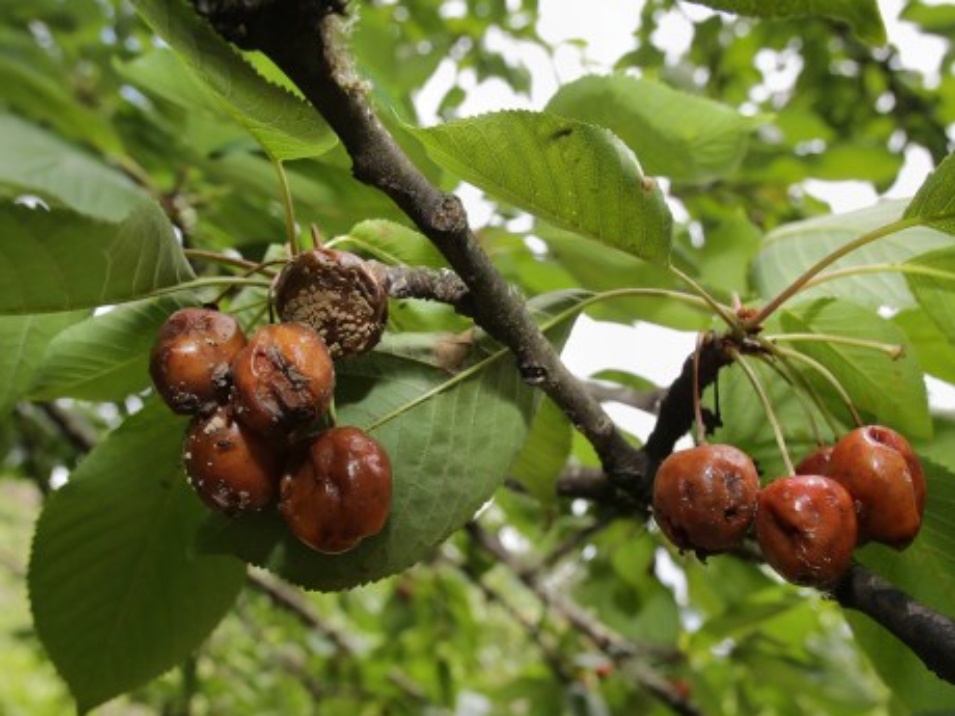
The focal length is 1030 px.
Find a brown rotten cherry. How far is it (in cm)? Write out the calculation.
Position in the image: (337, 490)
Endpoints: (314, 548), (358, 430)
Apparent size = √((358 − 314)² + (548 − 430)²) = 126 px
Physical size ≈ 1.9 cm
Depth = focal length × physical size / apparent size = 1030 × 1.9 / 126 = 15.5 cm
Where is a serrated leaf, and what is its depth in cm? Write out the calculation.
Position in the image: (422, 461)
Endpoints: (273, 569), (517, 374)
Apparent size = √((517 − 273)² + (569 − 374)²) = 312 px
Physical size ≈ 5.6 cm
Depth = focal length × physical size / apparent size = 1030 × 5.6 / 312 = 18.5 cm
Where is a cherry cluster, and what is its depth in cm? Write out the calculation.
Position in the image: (275, 416)
Endpoints: (212, 308), (345, 551)
Apparent size = √((345 − 212)² + (551 − 308)²) = 277 px
Physical size ≈ 4.2 cm
Depth = focal length × physical size / apparent size = 1030 × 4.2 / 277 = 15.6 cm
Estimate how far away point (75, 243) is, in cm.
14.4
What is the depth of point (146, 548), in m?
0.216
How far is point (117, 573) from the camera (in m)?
0.216
